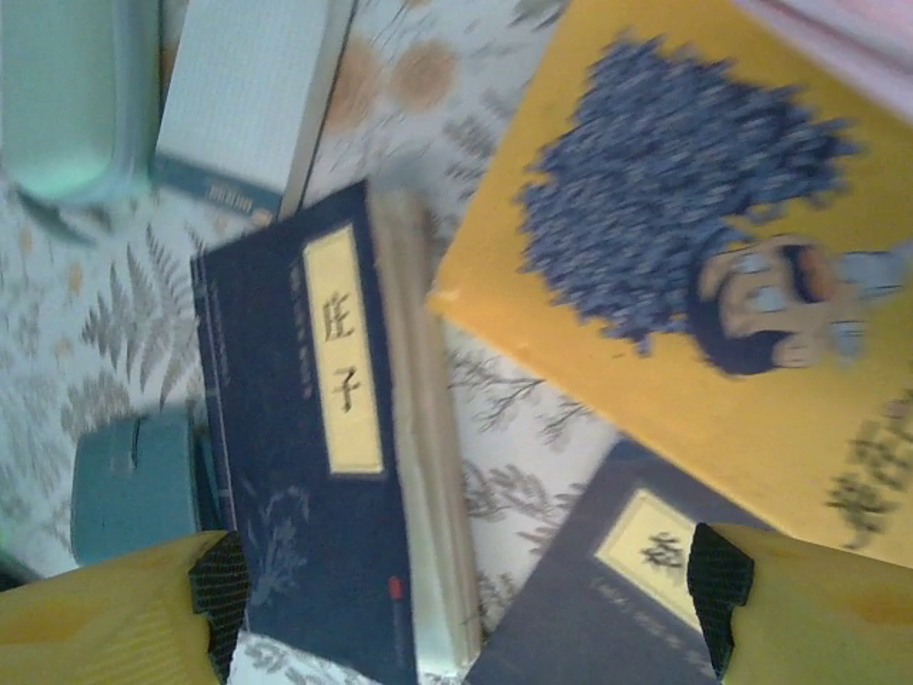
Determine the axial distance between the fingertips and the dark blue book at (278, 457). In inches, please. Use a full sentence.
The approach depth from the fingertips to the dark blue book at (278, 457) is about 5.2 in.
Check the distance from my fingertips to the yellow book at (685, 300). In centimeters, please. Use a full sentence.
Measured from the fingertips, the yellow book at (685, 300) is 11.8 cm away.
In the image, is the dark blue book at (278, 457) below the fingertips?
No.
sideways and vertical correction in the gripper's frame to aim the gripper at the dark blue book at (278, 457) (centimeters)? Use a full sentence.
To center the dark blue book at (278, 457) on the tool axis, the gripper moves 8.0 cm left and 7.7 cm down.
